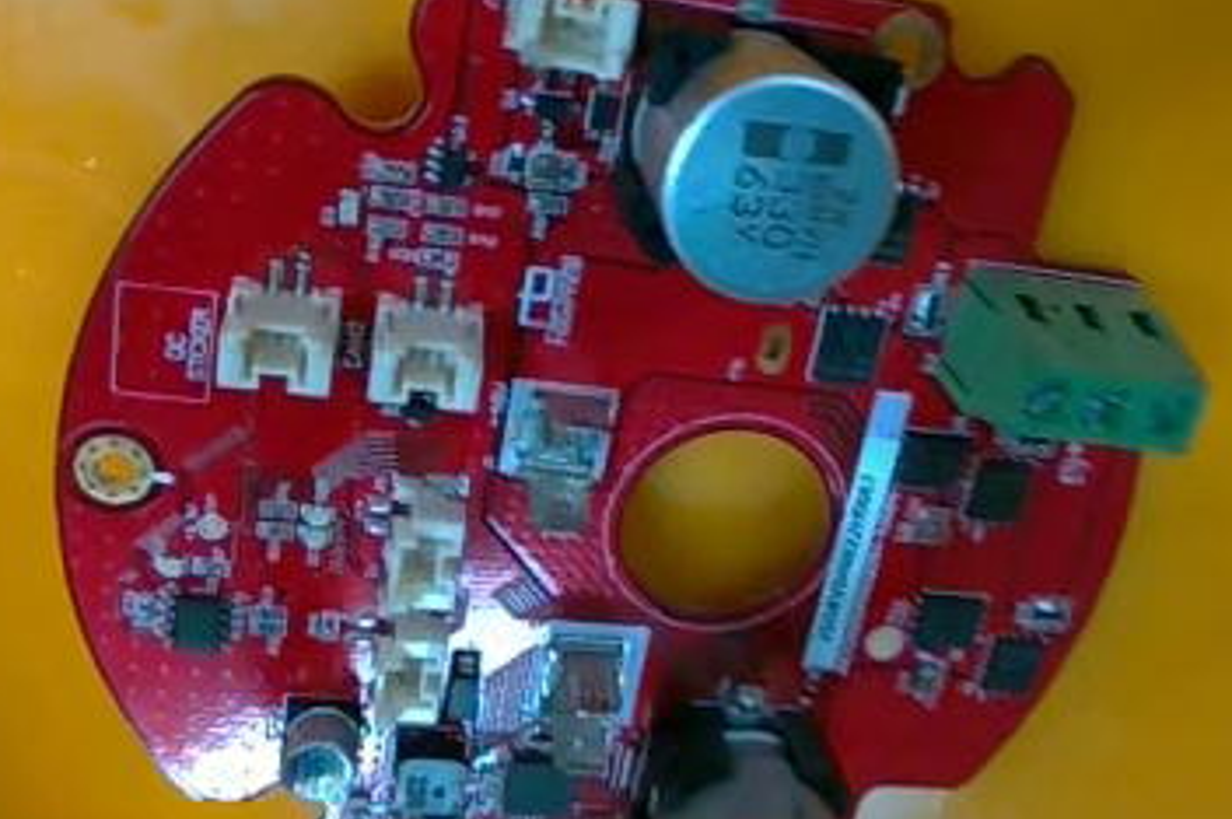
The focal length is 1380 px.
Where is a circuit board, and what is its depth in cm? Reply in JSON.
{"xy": [397, 449], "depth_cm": 10.9}
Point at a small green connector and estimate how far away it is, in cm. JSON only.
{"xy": [1009, 348], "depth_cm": 10.4}
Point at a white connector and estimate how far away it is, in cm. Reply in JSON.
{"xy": [295, 341], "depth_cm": 10.0}
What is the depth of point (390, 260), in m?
0.103
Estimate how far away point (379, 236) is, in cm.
10.2
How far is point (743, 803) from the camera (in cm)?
11.6
